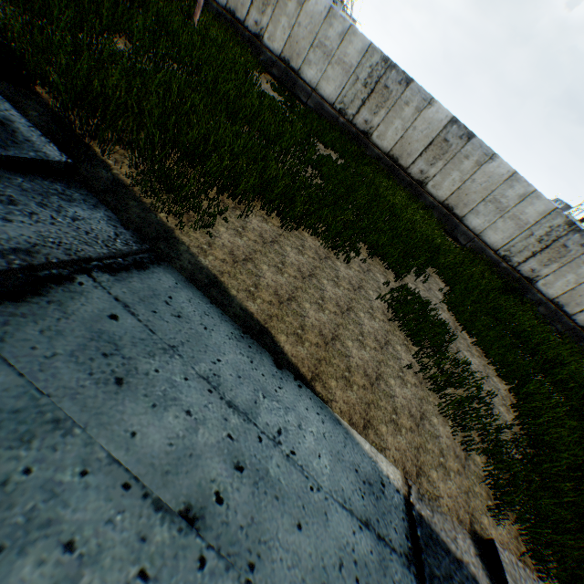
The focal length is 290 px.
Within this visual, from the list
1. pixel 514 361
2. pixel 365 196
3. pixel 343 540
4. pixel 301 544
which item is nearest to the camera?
pixel 301 544

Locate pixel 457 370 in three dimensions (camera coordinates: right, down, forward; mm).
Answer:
(3791, 1807, 6684)

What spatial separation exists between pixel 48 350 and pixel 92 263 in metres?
1.23

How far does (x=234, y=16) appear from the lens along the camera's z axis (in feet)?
48.4

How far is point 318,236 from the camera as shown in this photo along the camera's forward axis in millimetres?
6832

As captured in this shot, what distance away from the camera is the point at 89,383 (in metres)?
2.13

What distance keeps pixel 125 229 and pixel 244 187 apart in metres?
2.51

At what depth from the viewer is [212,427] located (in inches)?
99.8

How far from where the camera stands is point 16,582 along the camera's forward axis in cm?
141

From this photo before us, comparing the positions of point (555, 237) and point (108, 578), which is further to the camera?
point (555, 237)

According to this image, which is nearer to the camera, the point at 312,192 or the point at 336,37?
the point at 312,192

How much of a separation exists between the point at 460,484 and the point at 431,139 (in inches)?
562

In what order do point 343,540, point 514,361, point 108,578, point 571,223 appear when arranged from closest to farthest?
point 108,578 → point 343,540 → point 514,361 → point 571,223

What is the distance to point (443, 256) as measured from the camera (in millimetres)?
10711

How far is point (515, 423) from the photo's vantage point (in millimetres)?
6633

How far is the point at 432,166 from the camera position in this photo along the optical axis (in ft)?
46.5

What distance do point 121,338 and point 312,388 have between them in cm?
248

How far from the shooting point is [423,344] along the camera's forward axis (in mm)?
6117

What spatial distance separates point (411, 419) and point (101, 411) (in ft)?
14.6

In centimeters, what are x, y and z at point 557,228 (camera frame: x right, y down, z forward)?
(1209, -289, 1331)

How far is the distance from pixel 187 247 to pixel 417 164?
45.5 ft

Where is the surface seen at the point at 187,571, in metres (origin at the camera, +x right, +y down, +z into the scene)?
(-0.63, 1.68, 1.75)
